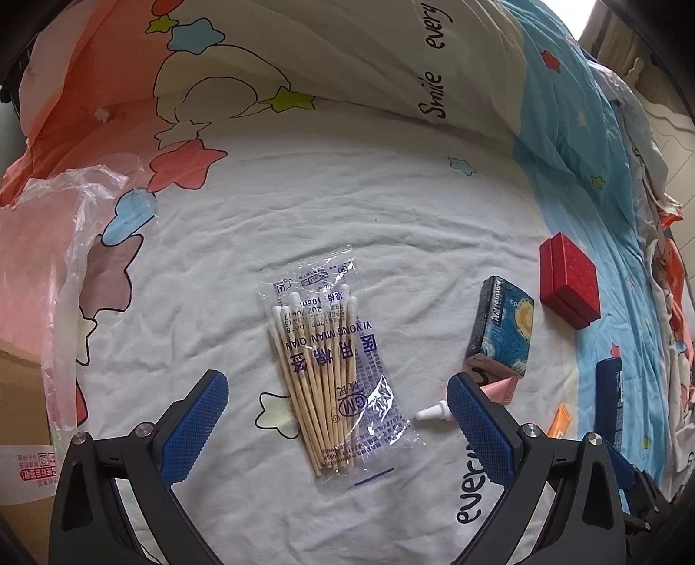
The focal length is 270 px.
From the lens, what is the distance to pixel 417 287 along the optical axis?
17.6cm

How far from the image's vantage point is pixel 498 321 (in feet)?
0.493

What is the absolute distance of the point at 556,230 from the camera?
0.233m

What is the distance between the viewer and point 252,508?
0.110 meters

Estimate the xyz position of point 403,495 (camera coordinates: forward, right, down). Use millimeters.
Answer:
(123, 39, 117)

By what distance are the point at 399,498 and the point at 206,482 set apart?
0.369ft

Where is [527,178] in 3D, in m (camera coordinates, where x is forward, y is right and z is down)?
(0.262, 0.250, -0.156)

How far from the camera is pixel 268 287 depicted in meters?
0.162

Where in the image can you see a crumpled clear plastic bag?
(65, 244)

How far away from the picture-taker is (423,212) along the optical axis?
204 mm

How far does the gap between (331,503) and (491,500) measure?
0.113 meters

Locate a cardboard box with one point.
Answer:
(18,391)

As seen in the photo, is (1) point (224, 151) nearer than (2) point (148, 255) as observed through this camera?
No

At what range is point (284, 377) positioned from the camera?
14.4cm

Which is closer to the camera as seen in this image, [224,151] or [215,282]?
[215,282]

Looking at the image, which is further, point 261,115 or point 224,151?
point 261,115

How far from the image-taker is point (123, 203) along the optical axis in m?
0.175

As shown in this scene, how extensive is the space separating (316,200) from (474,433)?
181 mm

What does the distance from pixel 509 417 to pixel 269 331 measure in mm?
130
